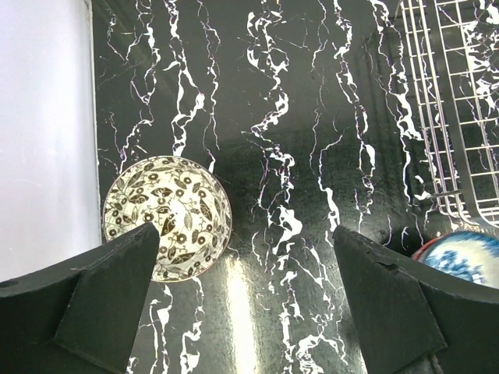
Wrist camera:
closer to gripper tips (the blue-flowered bowl at pixel x=466, y=255, the brown-patterned bowl at pixel x=168, y=191): the brown-patterned bowl
the dish rack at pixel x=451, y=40 lateral offset from jaws: right by 254 mm
approach-axis distance from the gripper tips to the dish rack: 310 mm
